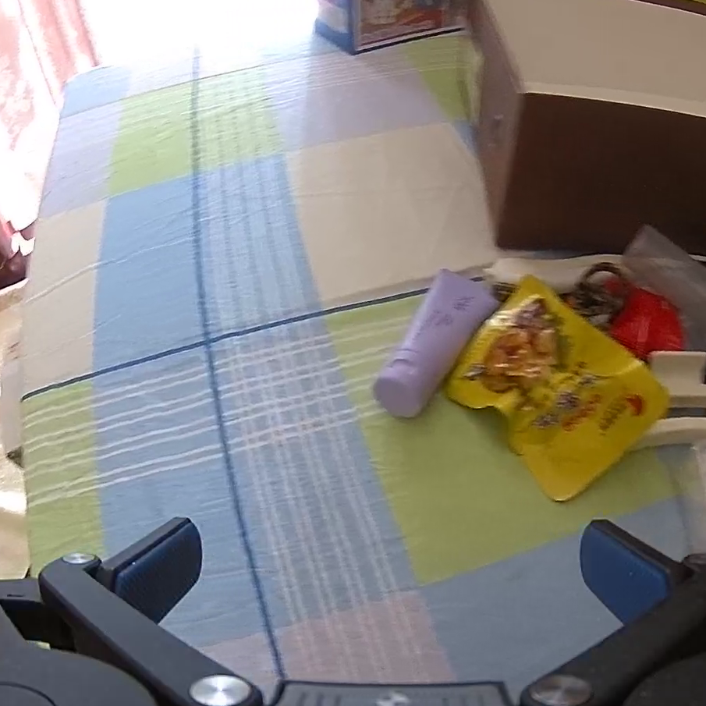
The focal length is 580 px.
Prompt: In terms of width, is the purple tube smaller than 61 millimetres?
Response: Yes

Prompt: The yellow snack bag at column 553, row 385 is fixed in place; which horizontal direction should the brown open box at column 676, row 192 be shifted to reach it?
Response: left

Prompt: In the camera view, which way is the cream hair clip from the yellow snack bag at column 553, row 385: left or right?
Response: right

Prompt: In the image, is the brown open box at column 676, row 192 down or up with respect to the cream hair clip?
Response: up

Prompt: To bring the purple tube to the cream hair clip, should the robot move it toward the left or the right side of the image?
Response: right

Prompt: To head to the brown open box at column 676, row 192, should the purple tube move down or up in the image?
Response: up

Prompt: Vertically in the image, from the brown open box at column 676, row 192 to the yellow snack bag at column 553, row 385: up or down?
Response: down

